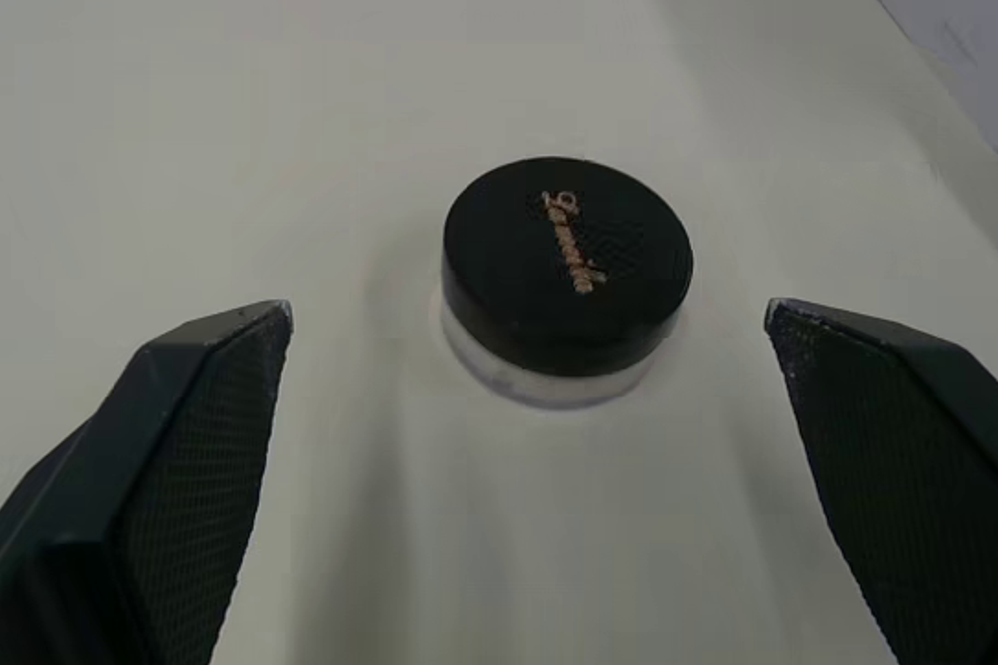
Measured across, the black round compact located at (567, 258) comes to 5.0 centimeters.
